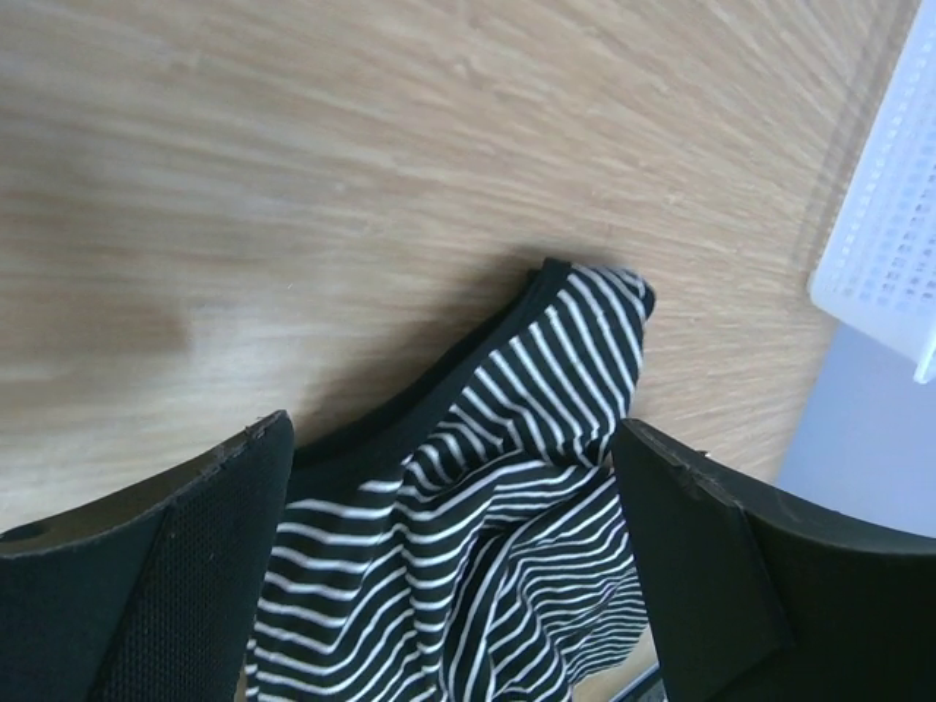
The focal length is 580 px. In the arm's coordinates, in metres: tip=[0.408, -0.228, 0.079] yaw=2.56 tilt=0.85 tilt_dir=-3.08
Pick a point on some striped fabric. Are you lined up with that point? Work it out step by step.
Striped fabric: at (454, 566)
Where the gripper would land if lowered straight down: (326, 350)
Offset right in the image ≈ 0.022 m
Offset up in the image ≈ -0.083 m
Image right, in the arm's axes = (cos(yaw), sin(yaw)) = (cos(2.56), sin(2.56)) = (-0.836, 0.549)
Image up, in the arm's axes = (-sin(yaw), cos(yaw)) = (-0.549, -0.836)
Move = offset right * image right + offset up * image up = 0.022 * (-0.836, 0.549) + (-0.083) * (-0.549, -0.836) = (0.027, 0.081) m
New position = tip + move = (0.408, -0.228) + (0.027, 0.081) = (0.435, -0.147) m
Distance to move = sqrt(0.027^2 + 0.081^2) = 0.085 m
Lined up (within 0.02 m)? 0.085 >= 0.02, so no
